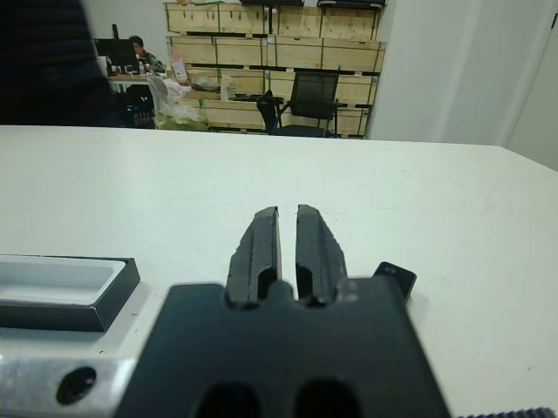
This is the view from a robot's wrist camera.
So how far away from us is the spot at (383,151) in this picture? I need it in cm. 56.1 centimetres from the camera.
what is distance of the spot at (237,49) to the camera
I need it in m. It's 2.510 metres away.
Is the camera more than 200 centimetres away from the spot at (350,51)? Yes.
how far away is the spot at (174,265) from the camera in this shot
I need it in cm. It's roughly 22.0 centimetres from the lens.
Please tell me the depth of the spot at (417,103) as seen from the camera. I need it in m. About 2.280 metres from the camera.
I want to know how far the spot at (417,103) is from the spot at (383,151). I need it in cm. Roughly 215.7 centimetres.
